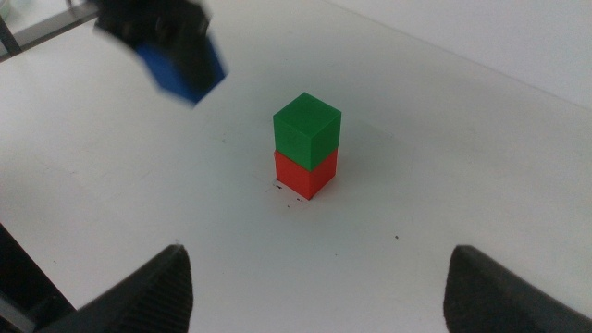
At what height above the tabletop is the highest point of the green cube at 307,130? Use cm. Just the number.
10.3
